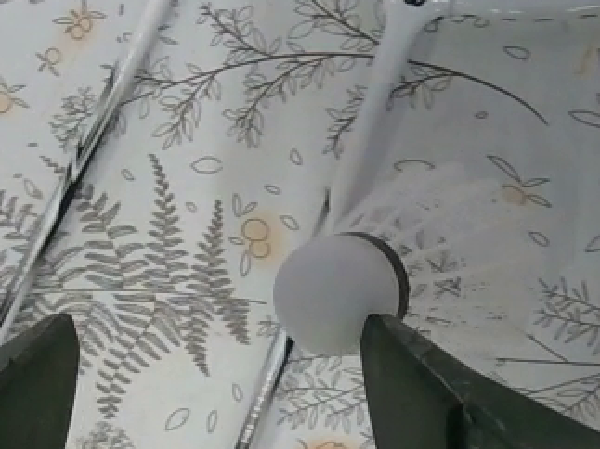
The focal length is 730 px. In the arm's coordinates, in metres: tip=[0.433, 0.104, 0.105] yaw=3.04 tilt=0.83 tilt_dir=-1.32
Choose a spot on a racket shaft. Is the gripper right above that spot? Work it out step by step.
Racket shaft: at (374, 102)
Going straight down, the gripper lands at: (318, 270)
Offset right in the picture ≈ 0.020 m
Offset up in the picture ≈ 0.051 m
Picture right, in the arm's axes = (cos(yaw), sin(yaw)) = (cos(3.04), sin(3.04)) = (-0.995, 0.101)
Picture up, in the arm's axes = (-sin(yaw), cos(yaw)) = (-0.101, -0.995)
Move = offset right × picture right + offset up × picture up = 0.020 × (-0.995, 0.101) + 0.051 × (-0.101, -0.995) = (-0.025, -0.049) m
New position = tip + move = (0.433, 0.104) + (-0.025, -0.049) = (0.408, 0.055) m
Length of the move = √((-0.025)² + (-0.049)²) = 0.055 m
Lined up (within 0.02 m)? 0.055 ≥ 0.02, so no
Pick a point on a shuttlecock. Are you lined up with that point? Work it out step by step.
Shuttlecock: at (339, 297)
Going straight down, the gripper lands at: (318, 270)
Offset right in the picture ≈ 0.020 m
Offset up in the picture ≈ 0.004 m
Picture right, in the arm's axes = (cos(yaw), sin(yaw)) = (cos(3.04), sin(3.04)) = (-0.995, 0.101)
Picture up, in the arm's axes = (-sin(yaw), cos(yaw)) = (-0.101, -0.995)
Move = offset right × picture right + offset up × picture up = 0.020 × (-0.995, 0.101) + 0.004 × (-0.101, -0.995) = (-0.020, -0.002) m
New position = tip + move = (0.433, 0.104) + (-0.020, -0.002) = (0.413, 0.102) m
Length of the move = √((-0.020)² + (-0.002)²) = 0.02010 m
Lined up (within 0.02 m)? 0.02010 ≥ 0.02, so no
